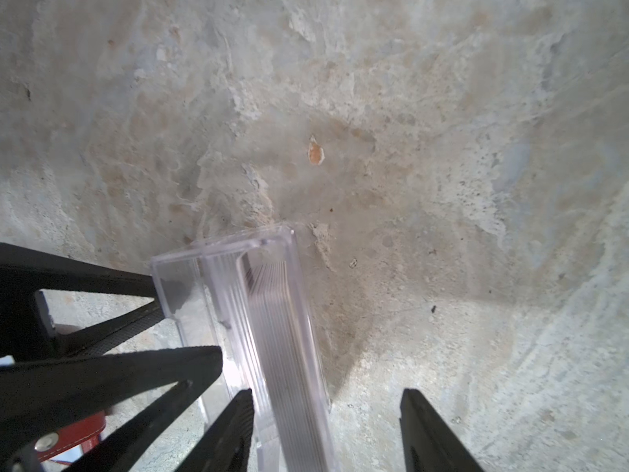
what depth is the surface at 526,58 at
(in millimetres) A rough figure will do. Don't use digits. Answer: one hundred eight millimetres
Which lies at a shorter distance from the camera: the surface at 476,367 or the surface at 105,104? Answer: the surface at 476,367
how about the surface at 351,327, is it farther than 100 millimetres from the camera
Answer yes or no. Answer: yes
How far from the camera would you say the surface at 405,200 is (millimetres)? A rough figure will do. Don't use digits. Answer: one hundred twenty-six millimetres
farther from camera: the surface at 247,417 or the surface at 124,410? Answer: the surface at 124,410
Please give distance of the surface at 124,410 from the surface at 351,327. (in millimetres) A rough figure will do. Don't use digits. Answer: one hundred seventy-eight millimetres
